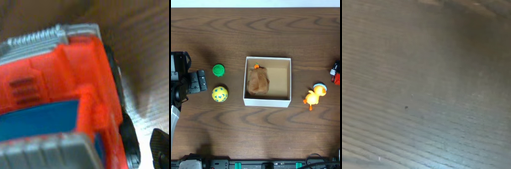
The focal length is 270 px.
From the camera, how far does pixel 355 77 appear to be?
313 millimetres

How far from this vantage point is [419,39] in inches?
11.87

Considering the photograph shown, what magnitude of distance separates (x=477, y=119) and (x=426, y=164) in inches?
2.83

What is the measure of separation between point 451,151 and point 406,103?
7.0 centimetres

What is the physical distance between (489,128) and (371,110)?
0.422ft

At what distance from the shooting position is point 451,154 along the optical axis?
0.29 metres

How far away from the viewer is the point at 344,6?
0.32 meters

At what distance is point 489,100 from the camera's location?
28.2cm

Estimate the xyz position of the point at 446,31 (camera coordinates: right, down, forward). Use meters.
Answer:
(0.023, -0.057, 0.296)

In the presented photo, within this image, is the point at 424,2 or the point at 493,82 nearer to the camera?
the point at 493,82

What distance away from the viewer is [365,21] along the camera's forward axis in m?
0.32

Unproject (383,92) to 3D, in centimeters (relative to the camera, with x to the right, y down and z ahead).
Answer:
(-4.5, 0.9, 30.5)

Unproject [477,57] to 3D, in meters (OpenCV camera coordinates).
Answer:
(0.055, -0.029, 0.287)

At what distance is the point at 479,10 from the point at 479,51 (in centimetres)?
4.5

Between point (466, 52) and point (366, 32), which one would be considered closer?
point (466, 52)

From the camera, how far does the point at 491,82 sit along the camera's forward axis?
0.928ft

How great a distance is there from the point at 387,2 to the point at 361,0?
0.03 metres

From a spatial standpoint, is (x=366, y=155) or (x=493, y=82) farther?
(x=366, y=155)

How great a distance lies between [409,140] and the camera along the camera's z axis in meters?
0.30

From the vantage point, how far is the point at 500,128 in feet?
0.91

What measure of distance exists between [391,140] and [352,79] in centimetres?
8.0
